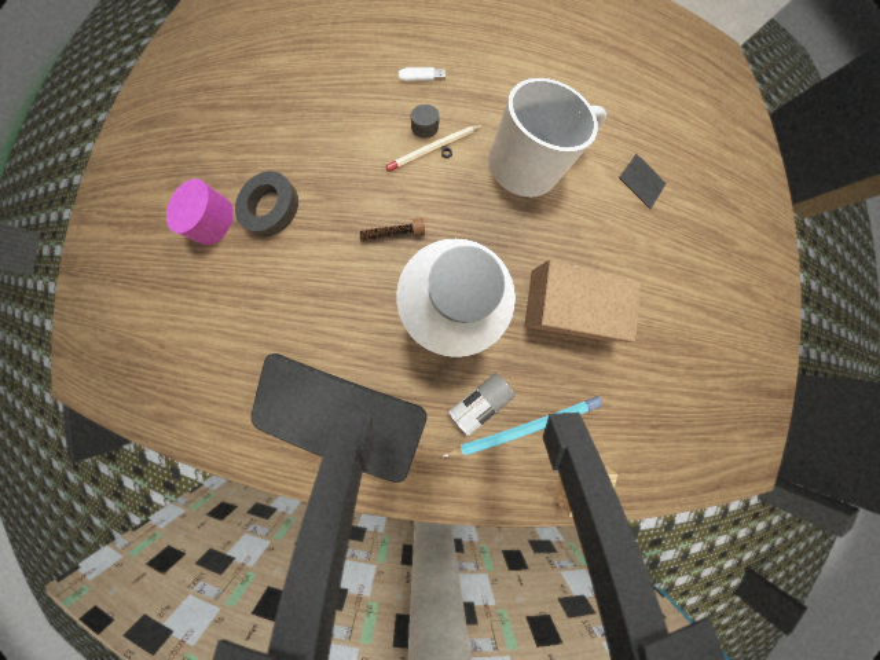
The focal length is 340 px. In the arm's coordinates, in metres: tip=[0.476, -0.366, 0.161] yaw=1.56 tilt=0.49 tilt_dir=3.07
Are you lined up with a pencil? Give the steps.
Pencil: pixel (520, 431)
Going straight down, the gripper lands at: (442, 378)
Gap right in the picture ≈ 0.065 m
Gap up in the picture ≈ -0.045 m
Picture right, in the arm's axes = (cos(yaw), sin(yaw)) = (cos(1.56), sin(1.56)) = (0.011, 1.000)
Picture up, in the arm's axes = (-sin(yaw), cos(yaw)) = (-1.000, 0.011)
Move = gap right × picture right + gap up × picture up = 0.065 × (0.011, 1.000) + (-0.045) × (-1.000, 0.011) = (0.046, 0.065) m
New position = tip + move = (0.476, -0.366) + (0.046, 0.065) = (0.522, -0.301) m
Length of the move = √(0.046² + 0.065²) = 0.080 m
Lined up (within 0.02 m)? 0.080 ≥ 0.02, so no
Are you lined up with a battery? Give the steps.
Battery: pixel (481, 403)
Going straight down, the gripper lands at: (442, 378)
Gap right in the picture ≈ 0.029 m
Gap up in the picture ≈ -0.018 m
Picture right, in the arm's axes = (cos(yaw), sin(yaw)) = (cos(1.56), sin(1.56)) = (0.011, 1.000)
Picture up, in the arm's axes = (-sin(yaw), cos(yaw)) = (-1.000, 0.011)
Move = gap right × picture right + gap up × picture up = 0.029 × (0.011, 1.000) + (-0.018) × (-1.000, 0.011) = (0.018, 0.029) m
New position = tip + move = (0.476, -0.366) + (0.018, 0.029) = (0.494, -0.337) m
Length of the move = √(0.018² + 0.029²) = 0.034 m
Lined up (within 0.02 m)? 0.034 ≥ 0.02, so no
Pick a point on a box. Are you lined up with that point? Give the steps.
Box: pixel (582, 303)
Going straight down, the gripper lands at: (442, 378)
Gap right in the picture ≈ 0.102 m
Gap up in the picture ≈ 0.060 m
Picture right, in the arm's axes = (cos(yaw), sin(yaw)) = (cos(1.56), sin(1.56)) = (0.011, 1.000)
Picture up, in the arm's axes = (-sin(yaw), cos(yaw)) = (-1.000, 0.011)
Move = gap right × picture right + gap up × picture up = 0.102 × (0.011, 1.000) + 0.060 × (-1.000, 0.011) = (-0.059, 0.103) m
New position = tip + move = (0.476, -0.366) + (-0.059, 0.103) = (0.417, -0.263) m
Length of the move = √((-0.059)² + 0.103²) = 0.119 m
Lined up (within 0.02 m)? 0.119 ≥ 0.02, so no
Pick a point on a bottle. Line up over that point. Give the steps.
Bottle: pixel (457, 296)
Going straight down, the gripper lands at: (442, 378)
Gap right in the picture ≈ -0.003 m
Gap up in the picture ≈ 0.050 m
Picture right, in the arm's axes = (cos(yaw), sin(yaw)) = (cos(1.56), sin(1.56)) = (0.011, 1.000)
Picture up, in the arm's axes = (-sin(yaw), cos(yaw)) = (-1.000, 0.011)
Move = gap right × picture right + gap up × picture up = -0.003 × (0.011, 1.000) + 0.050 × (-1.000, 0.011) = (-0.050, -0.002) m
New position = tip + move = (0.476, -0.366) + (-0.050, -0.002) = (0.426, -0.368) m
Length of the move = √((-0.050)² + (-0.002)²) = 0.050 m
Lined up before moving (within 0.02 m)? 0.050 ≥ 0.02, so no
